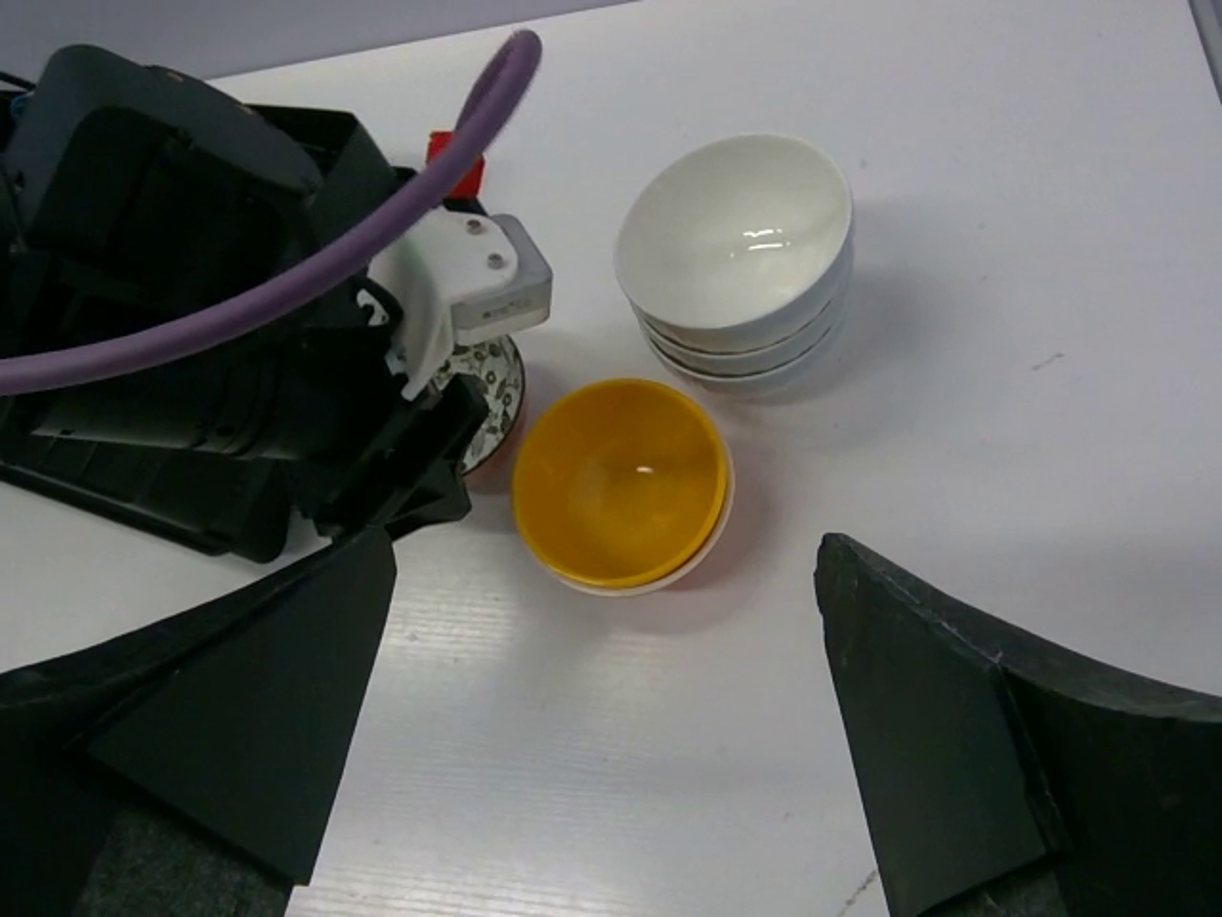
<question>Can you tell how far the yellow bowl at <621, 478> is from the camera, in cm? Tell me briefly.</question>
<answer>Seen from the camera, the yellow bowl at <621, 478> lies at a depth of 41.9 centimetres.</answer>
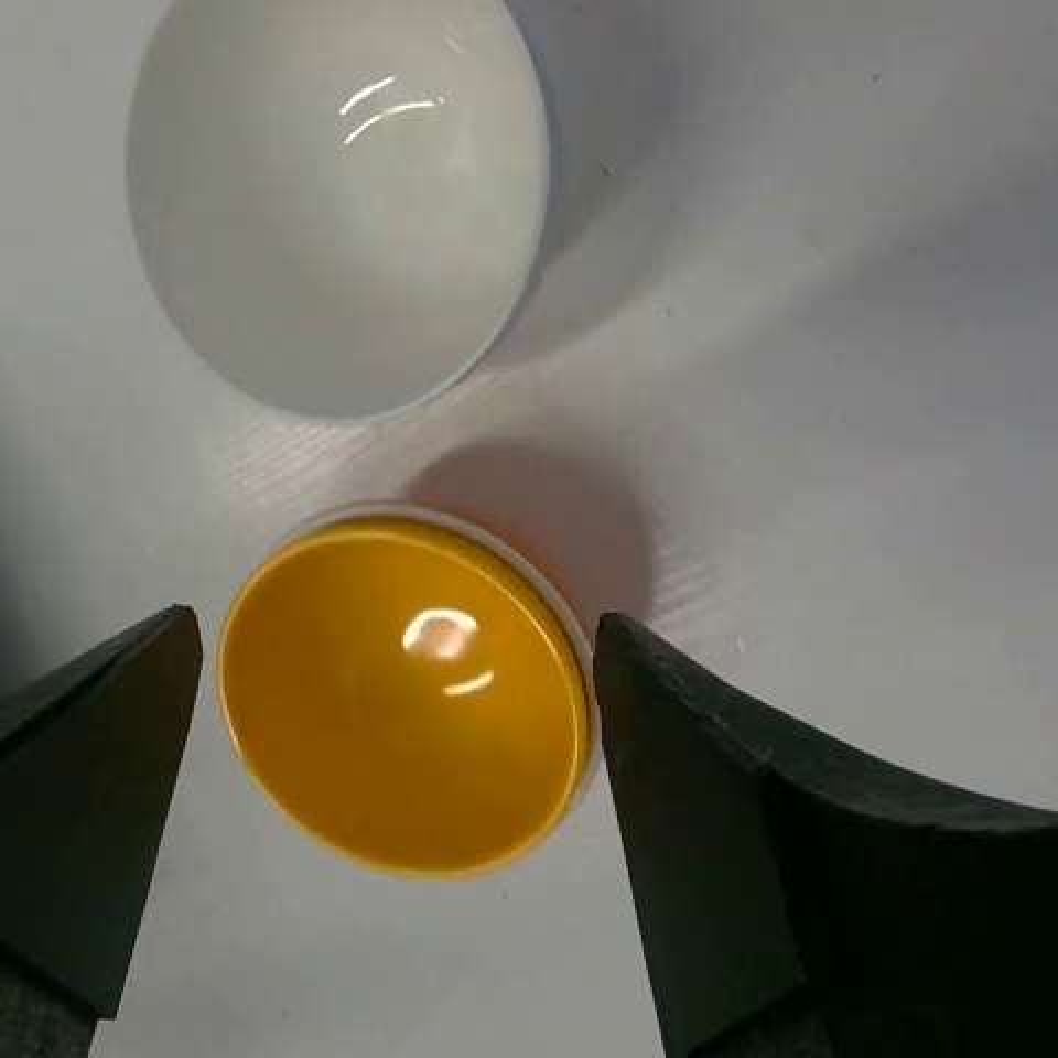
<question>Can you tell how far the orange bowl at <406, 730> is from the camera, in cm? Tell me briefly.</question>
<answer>Seen from the camera, the orange bowl at <406, 730> lies at a depth of 29.0 centimetres.</answer>
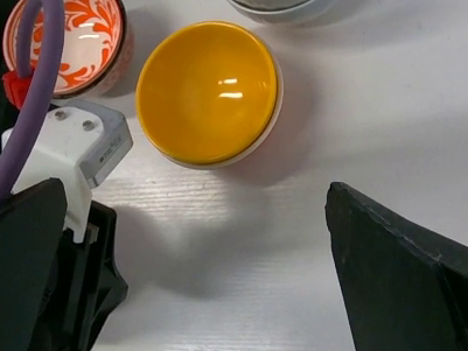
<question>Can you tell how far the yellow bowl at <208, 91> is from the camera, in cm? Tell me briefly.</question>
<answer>Seen from the camera, the yellow bowl at <208, 91> lies at a depth of 38.2 centimetres.</answer>
